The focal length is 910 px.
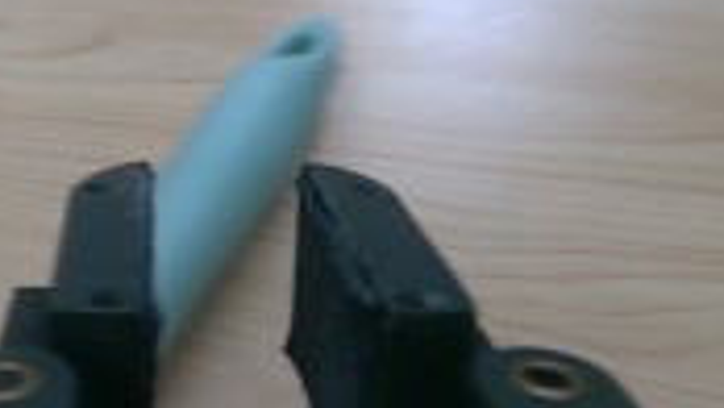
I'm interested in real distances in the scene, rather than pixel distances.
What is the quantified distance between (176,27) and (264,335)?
0.336 feet

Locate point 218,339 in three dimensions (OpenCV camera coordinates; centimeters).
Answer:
(-3.1, 2.9, 19.2)

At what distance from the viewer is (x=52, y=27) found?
247 mm

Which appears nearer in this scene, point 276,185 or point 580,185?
point 276,185

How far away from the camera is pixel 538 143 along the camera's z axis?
9.41 inches

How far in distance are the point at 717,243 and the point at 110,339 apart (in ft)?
0.600

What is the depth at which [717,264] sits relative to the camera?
0.729ft

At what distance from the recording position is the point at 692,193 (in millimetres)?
234

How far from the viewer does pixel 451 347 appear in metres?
0.078

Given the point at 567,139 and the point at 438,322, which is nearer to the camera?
the point at 438,322

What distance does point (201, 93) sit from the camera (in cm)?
23.7

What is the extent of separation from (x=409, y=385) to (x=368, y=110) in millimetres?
166

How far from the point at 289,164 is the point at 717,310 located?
0.097m

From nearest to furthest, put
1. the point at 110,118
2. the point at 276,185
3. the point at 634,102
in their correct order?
the point at 276,185 < the point at 110,118 < the point at 634,102

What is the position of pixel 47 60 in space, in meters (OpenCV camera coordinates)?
(-0.086, -0.040, 0.239)

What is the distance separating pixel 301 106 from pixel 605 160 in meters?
0.077

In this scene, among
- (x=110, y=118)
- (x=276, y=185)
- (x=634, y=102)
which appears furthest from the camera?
(x=634, y=102)

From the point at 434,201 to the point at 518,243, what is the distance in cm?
2.1

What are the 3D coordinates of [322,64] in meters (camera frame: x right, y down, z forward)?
(-0.010, -0.034, 0.226)

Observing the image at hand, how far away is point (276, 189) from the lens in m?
0.208

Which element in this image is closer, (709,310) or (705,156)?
(709,310)

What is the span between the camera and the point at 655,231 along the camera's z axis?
0.740 ft

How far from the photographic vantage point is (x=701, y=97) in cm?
25.6
